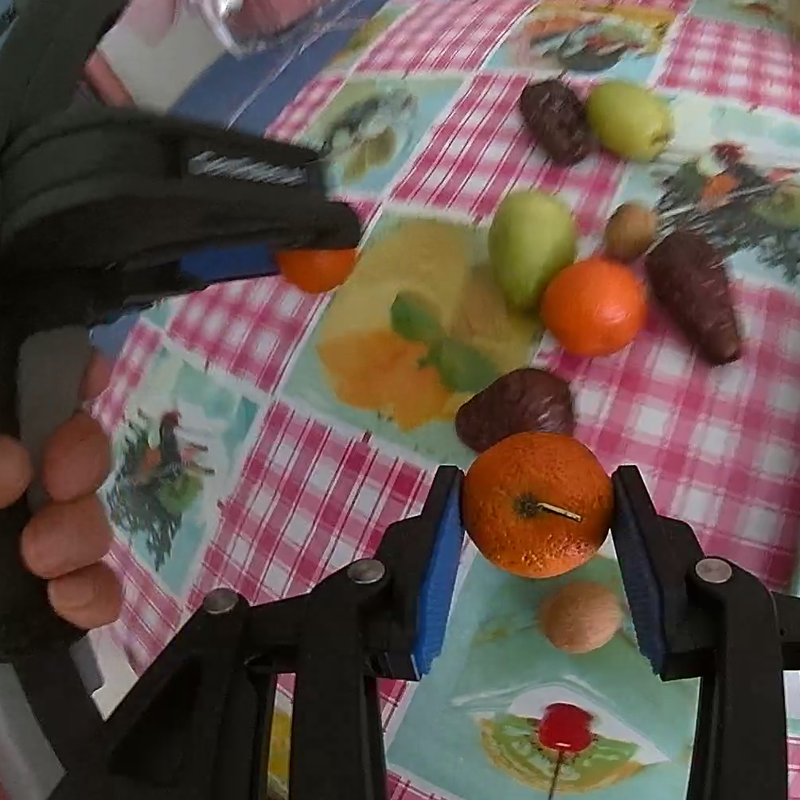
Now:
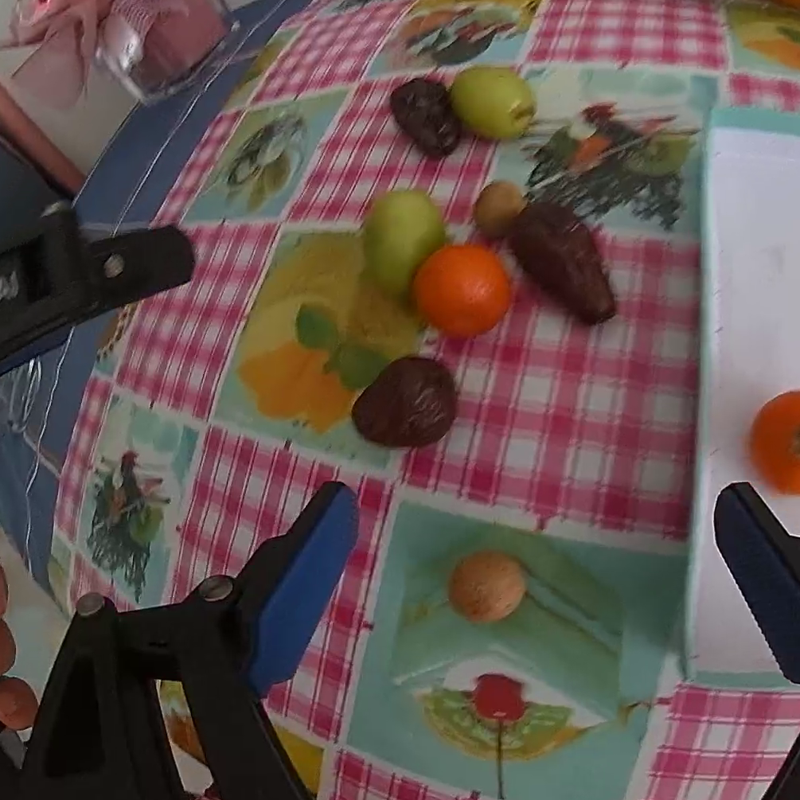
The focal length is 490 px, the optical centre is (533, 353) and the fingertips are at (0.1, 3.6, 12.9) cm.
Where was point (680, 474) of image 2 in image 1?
[780, 525]
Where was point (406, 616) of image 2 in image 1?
[481, 636]
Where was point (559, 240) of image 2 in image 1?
[702, 274]
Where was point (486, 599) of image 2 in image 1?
[584, 629]
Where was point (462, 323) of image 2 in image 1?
[595, 343]
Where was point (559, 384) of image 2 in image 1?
[676, 420]
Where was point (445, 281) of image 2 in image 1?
[587, 296]
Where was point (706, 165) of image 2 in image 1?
out of view
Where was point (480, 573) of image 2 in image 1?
[580, 602]
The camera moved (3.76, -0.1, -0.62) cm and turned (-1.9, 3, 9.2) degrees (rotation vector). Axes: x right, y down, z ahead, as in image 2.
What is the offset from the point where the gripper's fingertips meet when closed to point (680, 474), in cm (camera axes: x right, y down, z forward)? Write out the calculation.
Same point in image 1: (780, 525)
Lens distortion: too large to triangulate
Depth ≈ 16.8 cm
Right of the camera ≈ 5.3 cm
Down from the camera ≈ 4.4 cm
Offset = (right, down, depth) − fingertips = (5.3, 4.4, 16.8) − (0.1, 3.6, 12.9) = (5.2, 0.8, 3.9) cm
Between the fingers? no
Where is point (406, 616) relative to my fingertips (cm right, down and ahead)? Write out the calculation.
Same point in image 1: (481, 636)
Lens distortion: too large to triangulate
Depth ≈ 16.3 cm
Right of the camera ≈ -4.8 cm
Down from the camera ≈ 10.0 cm
Offset = (right, down, depth) − fingertips = (-4.8, 10.0, 16.3) − (0.1, 3.6, 12.9) = (-4.9, 6.4, 3.4) cm
Between the fingers? no
